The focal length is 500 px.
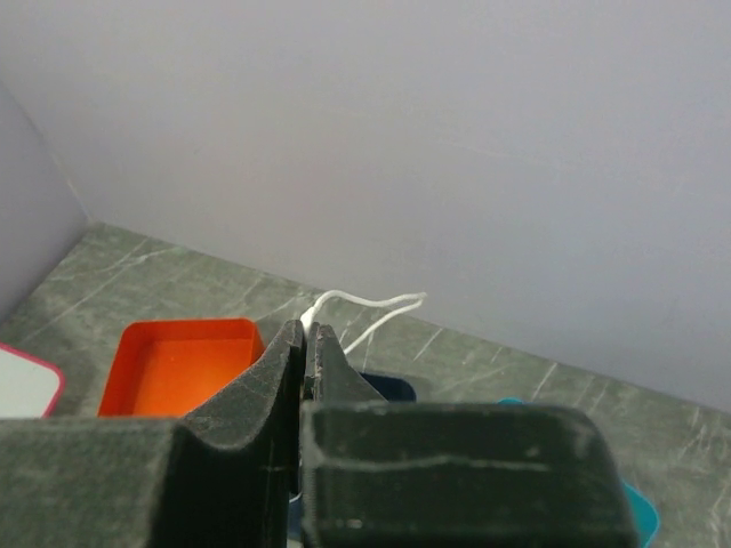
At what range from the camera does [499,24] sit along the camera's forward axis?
37.2cm

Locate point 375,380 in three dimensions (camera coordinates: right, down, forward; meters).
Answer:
(0.010, 0.129, 0.601)

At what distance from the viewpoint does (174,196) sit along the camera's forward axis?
2.316 feet

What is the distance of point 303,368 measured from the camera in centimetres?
10.9

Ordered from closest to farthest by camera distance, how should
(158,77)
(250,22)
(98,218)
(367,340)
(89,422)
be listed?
(89,422), (250,22), (158,77), (367,340), (98,218)

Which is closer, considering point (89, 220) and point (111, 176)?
point (111, 176)

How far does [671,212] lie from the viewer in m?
0.438

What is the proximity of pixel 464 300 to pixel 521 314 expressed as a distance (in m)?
0.069

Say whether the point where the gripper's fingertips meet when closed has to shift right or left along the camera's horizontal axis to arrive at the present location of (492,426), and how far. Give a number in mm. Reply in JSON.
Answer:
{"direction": "right", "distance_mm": 25}

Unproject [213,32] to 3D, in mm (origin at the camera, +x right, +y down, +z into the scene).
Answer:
(-148, -234, 467)

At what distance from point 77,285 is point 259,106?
47.1 cm

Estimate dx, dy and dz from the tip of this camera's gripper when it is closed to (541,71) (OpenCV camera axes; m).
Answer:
(0.151, -0.173, 0.238)

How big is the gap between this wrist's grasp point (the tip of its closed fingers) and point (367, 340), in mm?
542

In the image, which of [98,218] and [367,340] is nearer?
[367,340]

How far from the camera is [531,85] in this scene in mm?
398

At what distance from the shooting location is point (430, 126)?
1.512ft

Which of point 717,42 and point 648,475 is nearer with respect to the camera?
point 717,42

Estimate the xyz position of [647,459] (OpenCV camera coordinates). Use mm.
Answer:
(317, 210, 581)

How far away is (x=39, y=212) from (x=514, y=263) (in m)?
0.731

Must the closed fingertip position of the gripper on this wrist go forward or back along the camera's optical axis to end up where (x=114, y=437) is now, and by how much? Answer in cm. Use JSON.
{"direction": "back", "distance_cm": 11.7}

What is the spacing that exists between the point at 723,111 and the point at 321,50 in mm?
313

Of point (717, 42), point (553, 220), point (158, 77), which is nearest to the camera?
point (717, 42)

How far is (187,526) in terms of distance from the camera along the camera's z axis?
0.037 m

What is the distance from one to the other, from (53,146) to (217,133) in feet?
1.158

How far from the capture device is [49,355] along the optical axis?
0.688 metres

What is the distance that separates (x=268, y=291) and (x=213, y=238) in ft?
0.404

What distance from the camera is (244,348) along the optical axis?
680mm
